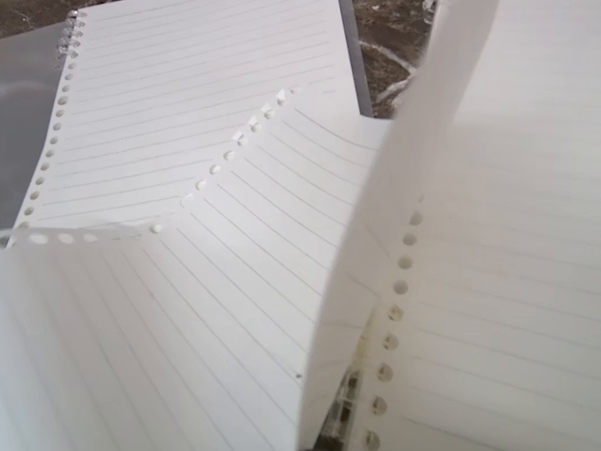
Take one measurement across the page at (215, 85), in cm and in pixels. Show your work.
Physical size: about 18.3 cm
Endpoints: (45, 136), (346, 47)
Size in the image = sqrt((346 - 45)^2 + (136 - 47)^2) = 314 px
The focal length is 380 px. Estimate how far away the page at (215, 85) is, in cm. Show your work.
Depth = focal length * physical size / size in the image = 380 * 18.3 / 314 = 22.1 cm
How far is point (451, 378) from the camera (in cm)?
12.7
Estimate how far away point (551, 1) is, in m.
0.193
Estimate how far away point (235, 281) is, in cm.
14.9
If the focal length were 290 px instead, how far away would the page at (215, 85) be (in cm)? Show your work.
Depth = focal length * physical size / size in the image = 290 * 18.3 / 314 = 16.9 cm
